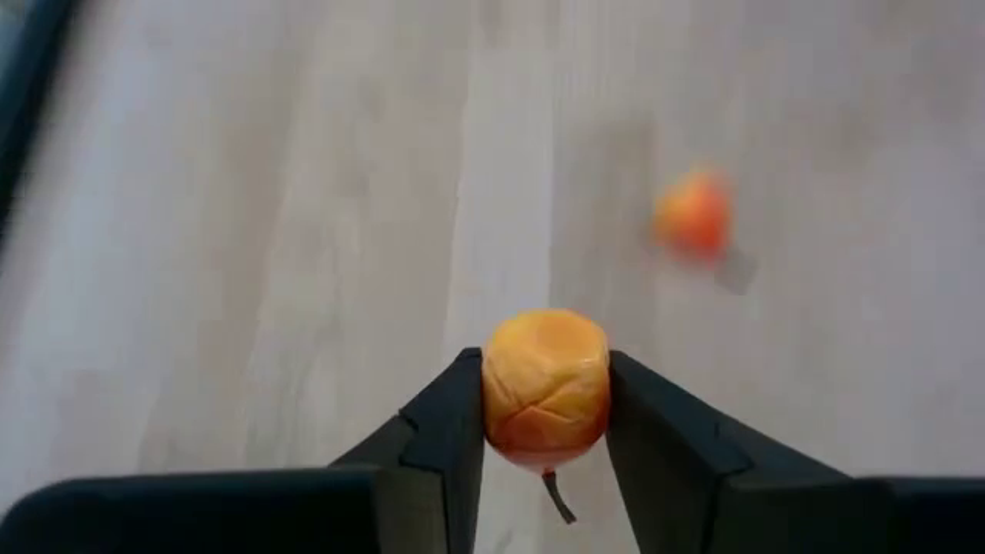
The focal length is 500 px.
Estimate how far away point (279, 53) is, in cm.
27.7
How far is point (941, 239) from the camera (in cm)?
20.3
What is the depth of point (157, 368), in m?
0.238
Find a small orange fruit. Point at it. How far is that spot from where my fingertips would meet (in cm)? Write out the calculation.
Where the fingertips would meet: at (542, 369), depth ≈ 11.0 cm
Small orange fruit: at (693, 220), depth ≈ 20.3 cm
Forward = object depth − fingertip depth = 20.3 − 11.0 = 9.3 cm
Right of the fingertips ≈ 7.0 cm
Down from the fingertips ≈ -4.4 cm
Total distance = √(forward² + right² + down²) = √(9.3² + 7.0² + (-4.4)²) = 12.4 cm
